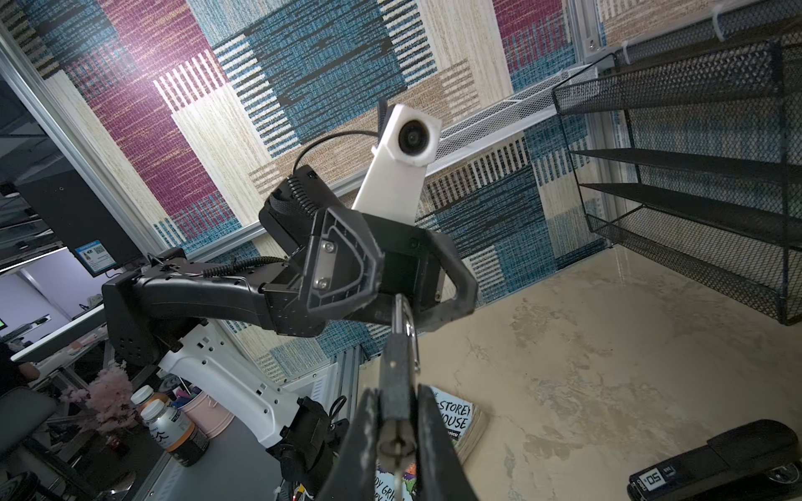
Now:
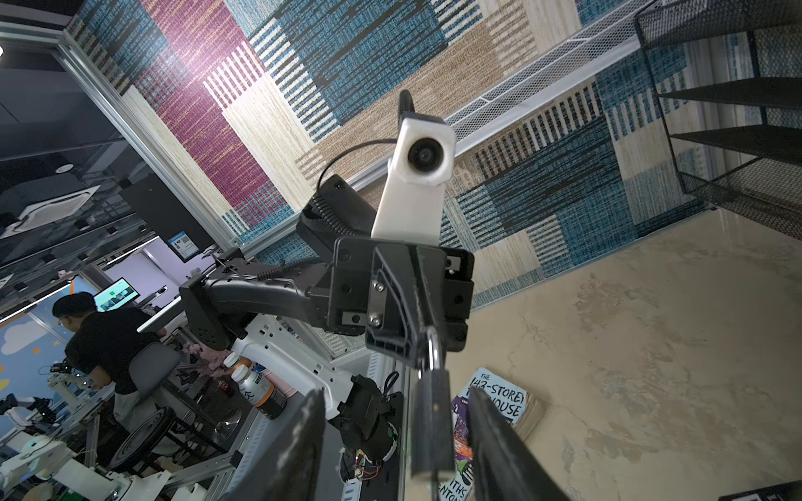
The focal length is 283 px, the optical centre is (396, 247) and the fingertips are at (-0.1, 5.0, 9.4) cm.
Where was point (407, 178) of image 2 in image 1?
[396, 156]
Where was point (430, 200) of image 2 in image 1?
[412, 181]
